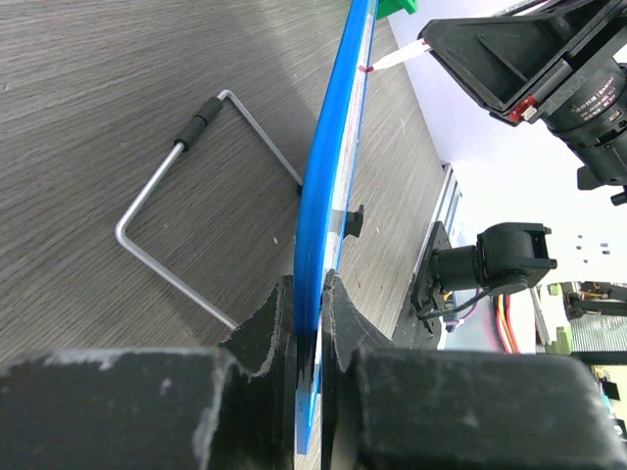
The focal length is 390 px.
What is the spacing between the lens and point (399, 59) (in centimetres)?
28.5

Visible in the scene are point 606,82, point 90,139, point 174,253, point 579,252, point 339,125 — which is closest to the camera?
point 339,125

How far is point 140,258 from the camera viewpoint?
20.3 cm

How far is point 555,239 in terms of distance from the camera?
482mm

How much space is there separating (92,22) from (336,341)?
8.88 inches

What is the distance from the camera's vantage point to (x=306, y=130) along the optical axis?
14.33 inches

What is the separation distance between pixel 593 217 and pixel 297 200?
2.262ft

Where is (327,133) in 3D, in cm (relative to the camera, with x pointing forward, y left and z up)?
(9.6, -0.3, 2.6)

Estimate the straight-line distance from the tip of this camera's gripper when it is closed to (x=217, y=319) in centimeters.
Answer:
11.0

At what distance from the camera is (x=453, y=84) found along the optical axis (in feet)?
2.225

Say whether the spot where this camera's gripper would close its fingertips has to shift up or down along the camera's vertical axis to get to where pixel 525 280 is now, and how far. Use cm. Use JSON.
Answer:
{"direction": "down", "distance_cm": 3.6}

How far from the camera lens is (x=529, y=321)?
3.529 ft

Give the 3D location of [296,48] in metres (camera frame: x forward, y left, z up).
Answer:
(0.379, 0.018, 0.187)

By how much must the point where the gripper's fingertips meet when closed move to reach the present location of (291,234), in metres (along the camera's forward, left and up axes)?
(0.164, 0.015, 0.020)

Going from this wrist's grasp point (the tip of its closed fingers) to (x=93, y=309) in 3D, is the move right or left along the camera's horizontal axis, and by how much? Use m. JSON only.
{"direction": "left", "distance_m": 0.101}

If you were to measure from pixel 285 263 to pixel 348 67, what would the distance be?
0.212 meters

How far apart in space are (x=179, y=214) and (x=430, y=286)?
0.393m

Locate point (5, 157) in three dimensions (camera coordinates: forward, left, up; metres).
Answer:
(0.163, 0.132, 0.034)

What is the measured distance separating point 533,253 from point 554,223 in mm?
374

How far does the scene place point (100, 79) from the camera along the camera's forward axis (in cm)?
20.5

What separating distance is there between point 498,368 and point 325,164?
2.73 inches

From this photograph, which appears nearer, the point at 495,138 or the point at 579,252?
the point at 579,252

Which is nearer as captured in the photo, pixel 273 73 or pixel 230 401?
pixel 230 401

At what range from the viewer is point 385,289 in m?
0.438

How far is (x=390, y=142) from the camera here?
0.537 m

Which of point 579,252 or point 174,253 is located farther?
point 579,252

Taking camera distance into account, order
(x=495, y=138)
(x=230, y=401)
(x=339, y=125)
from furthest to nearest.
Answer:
(x=495, y=138)
(x=339, y=125)
(x=230, y=401)
